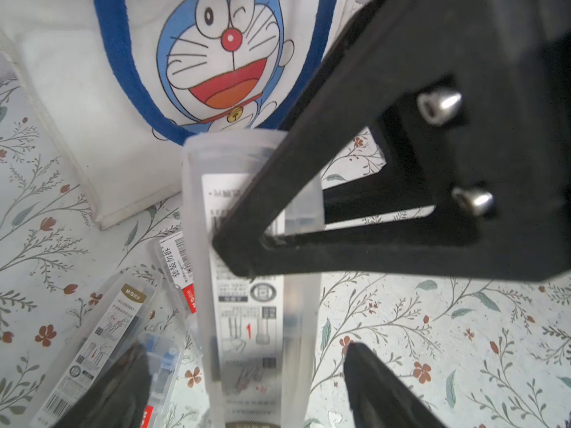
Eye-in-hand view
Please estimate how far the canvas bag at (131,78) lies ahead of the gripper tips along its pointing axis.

About 101 mm

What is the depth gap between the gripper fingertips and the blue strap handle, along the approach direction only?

About 92 mm

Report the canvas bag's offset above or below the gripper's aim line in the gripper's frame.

77 mm up

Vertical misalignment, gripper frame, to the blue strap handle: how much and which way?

97 mm up

